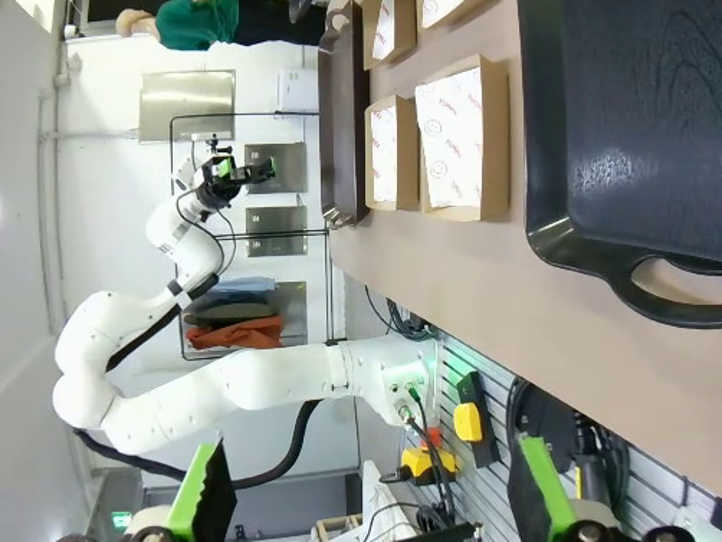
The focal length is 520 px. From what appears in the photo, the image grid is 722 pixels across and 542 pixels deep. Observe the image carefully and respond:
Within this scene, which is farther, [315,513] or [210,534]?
[315,513]

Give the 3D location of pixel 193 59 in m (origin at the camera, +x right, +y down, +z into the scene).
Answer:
(-1.399, -1.791, 4.003)

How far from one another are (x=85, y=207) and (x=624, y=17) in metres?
4.418

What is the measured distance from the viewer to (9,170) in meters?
3.024

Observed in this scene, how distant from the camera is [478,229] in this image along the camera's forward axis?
19.34 inches

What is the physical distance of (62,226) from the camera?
389.0 centimetres

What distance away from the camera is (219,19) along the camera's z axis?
2557 mm

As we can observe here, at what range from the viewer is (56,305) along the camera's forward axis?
372.6 centimetres

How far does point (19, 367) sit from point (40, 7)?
9.325 feet

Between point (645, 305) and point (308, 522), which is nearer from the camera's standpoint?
point (645, 305)

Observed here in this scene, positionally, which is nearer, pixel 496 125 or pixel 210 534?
pixel 210 534

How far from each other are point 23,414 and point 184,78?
2.898 m

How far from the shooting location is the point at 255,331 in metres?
4.200

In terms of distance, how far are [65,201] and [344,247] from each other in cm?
380.5

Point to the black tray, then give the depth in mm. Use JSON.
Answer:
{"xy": [672, 108], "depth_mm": 245}

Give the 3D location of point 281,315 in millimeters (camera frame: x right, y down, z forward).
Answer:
(-662, 366, 4281)

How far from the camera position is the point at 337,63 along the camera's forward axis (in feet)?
3.184

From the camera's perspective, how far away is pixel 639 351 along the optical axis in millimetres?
287
